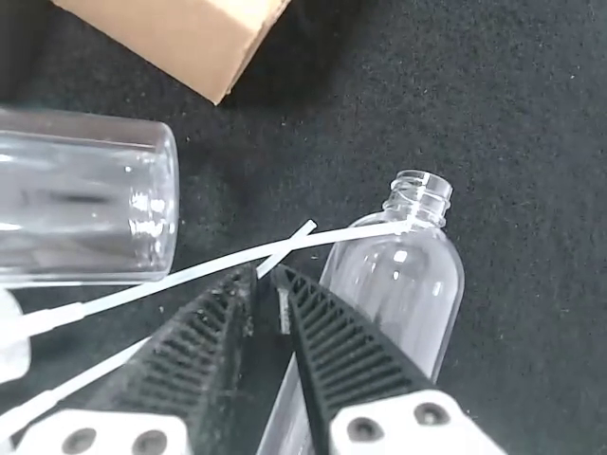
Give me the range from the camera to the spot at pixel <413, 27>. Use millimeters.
It's 167 mm away.
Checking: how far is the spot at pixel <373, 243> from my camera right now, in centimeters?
It's 13.6 cm away.
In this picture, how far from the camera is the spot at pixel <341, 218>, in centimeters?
I'd say 15.7 cm.
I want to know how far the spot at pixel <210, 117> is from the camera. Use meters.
0.148 m.
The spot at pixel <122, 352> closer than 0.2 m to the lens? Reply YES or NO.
YES.
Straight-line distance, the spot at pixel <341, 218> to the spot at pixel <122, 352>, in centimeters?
Close to 8.5 cm.
